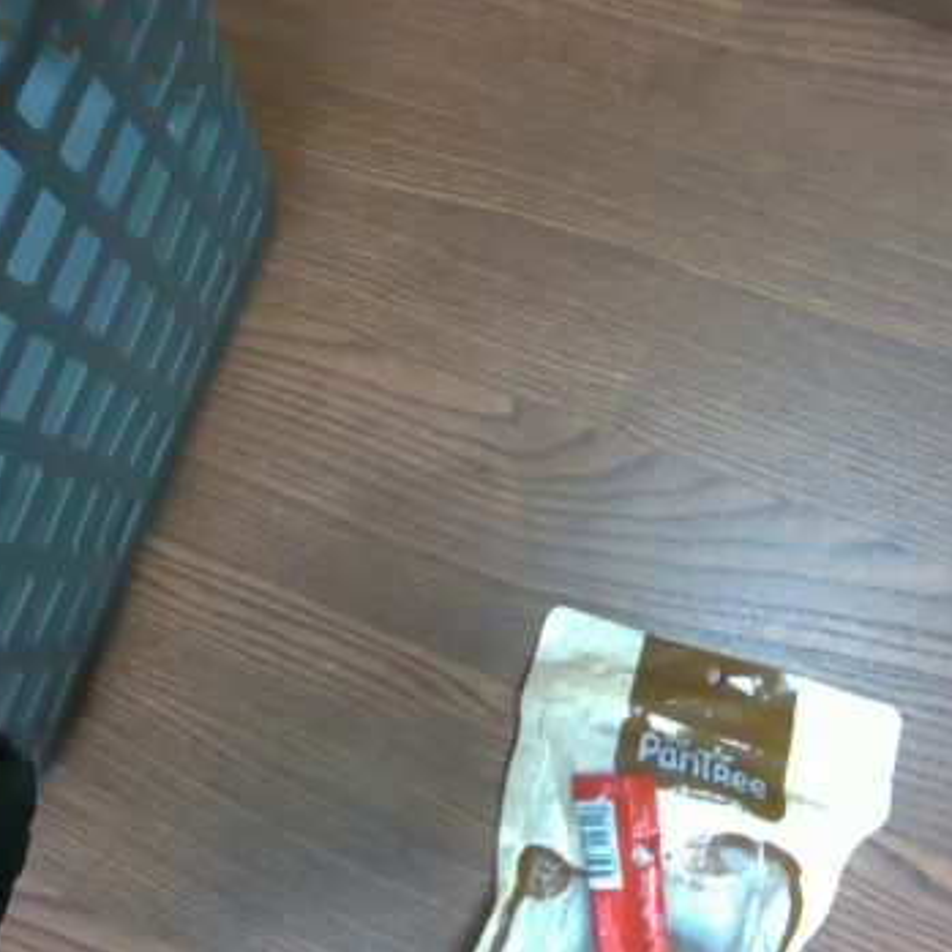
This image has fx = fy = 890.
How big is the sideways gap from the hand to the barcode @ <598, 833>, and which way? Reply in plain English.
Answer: The left/right gap between the gripper fingers and the barcode @ <598, 833> measures 4.6 centimetres to the right.
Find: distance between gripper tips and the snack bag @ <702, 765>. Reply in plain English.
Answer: Right now, the snack bag @ <702, 765> is 29.5 centimetres from the gripper tips.
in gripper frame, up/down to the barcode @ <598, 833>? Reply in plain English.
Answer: The vertical component of the barcode @ <598, 833>'s offset from the gripper axis, in the wrist image, is 21.5 centimetres down.
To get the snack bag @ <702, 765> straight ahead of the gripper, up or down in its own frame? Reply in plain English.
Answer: In the gripper frame, pointing straight at the snack bag @ <702, 765> requires the gripper to move down.
